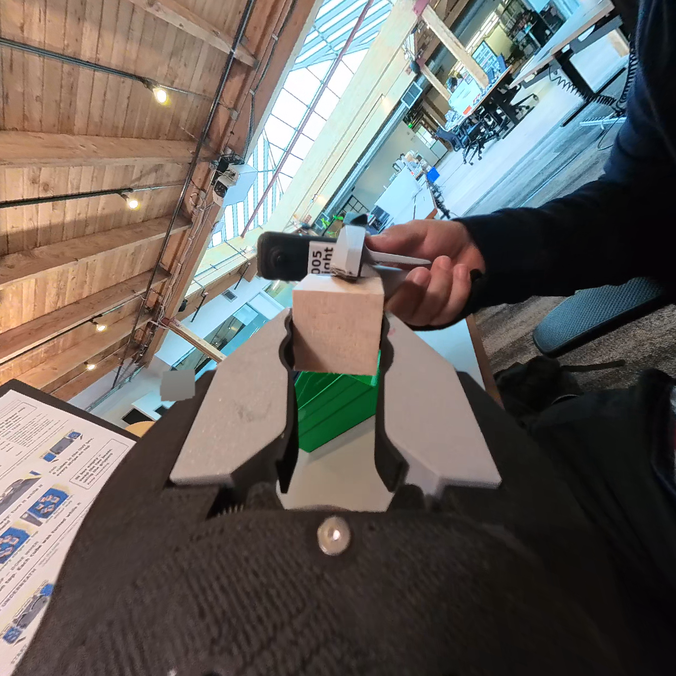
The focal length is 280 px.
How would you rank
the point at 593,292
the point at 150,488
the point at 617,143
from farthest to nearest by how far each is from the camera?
1. the point at 593,292
2. the point at 617,143
3. the point at 150,488

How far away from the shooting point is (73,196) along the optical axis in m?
2.883

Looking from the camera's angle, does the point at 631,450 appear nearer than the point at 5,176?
Yes

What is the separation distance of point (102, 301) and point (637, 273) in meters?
5.696

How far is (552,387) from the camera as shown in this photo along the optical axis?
0.934 metres

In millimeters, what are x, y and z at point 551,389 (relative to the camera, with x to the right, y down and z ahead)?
(701, 171, 931)

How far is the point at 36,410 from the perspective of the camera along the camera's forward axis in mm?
533

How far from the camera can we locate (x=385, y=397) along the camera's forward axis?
0.083 metres

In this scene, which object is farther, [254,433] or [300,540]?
[254,433]

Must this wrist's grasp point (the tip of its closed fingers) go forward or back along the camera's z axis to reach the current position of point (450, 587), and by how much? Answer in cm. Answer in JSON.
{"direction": "back", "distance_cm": 10.9}

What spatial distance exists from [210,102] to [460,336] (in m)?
4.820

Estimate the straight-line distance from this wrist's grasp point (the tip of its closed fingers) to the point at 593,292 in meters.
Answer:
0.427

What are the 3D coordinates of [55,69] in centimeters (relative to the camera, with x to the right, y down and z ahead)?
(-212.0, -201.4, 212.5)

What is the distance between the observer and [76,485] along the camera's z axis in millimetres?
470

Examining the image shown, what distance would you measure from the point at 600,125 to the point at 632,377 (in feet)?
8.601

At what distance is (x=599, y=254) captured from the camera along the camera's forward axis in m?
0.297

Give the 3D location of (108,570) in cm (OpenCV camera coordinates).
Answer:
(-3.9, 4.0, 4.9)

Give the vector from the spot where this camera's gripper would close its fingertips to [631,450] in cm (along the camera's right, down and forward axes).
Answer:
(31.1, 13.3, 14.7)

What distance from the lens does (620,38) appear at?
2.727 meters

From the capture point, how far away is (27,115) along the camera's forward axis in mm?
2174

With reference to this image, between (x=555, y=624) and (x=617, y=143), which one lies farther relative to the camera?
(x=617, y=143)

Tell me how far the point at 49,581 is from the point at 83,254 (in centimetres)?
406.1

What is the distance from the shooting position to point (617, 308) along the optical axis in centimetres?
34.5

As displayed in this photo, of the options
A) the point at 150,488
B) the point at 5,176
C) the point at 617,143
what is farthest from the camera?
the point at 5,176

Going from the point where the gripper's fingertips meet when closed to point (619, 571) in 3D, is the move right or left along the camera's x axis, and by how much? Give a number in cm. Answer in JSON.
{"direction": "right", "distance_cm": 27.3}

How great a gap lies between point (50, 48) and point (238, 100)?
2.149m

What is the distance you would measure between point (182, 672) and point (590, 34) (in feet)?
9.828
